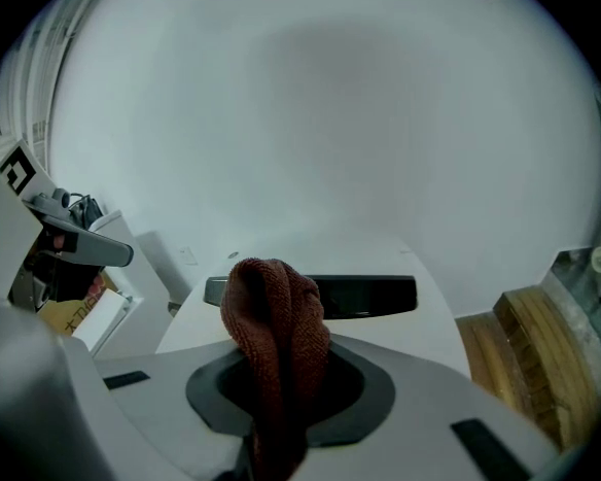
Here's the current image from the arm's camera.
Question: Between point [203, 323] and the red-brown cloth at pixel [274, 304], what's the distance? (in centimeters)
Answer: about 18.3 centimeters

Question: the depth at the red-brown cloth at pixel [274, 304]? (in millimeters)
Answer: about 73 millimeters

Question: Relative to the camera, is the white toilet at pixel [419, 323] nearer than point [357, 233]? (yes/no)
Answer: yes

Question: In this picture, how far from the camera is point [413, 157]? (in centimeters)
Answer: about 26.0 centimeters

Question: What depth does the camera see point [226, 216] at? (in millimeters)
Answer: about 417 millimeters

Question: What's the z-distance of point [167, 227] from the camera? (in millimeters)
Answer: about 487 millimeters

